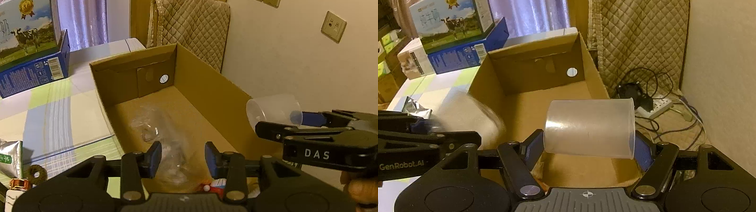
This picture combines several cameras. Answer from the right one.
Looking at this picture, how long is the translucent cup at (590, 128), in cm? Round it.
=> 6
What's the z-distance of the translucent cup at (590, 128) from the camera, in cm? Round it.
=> 13
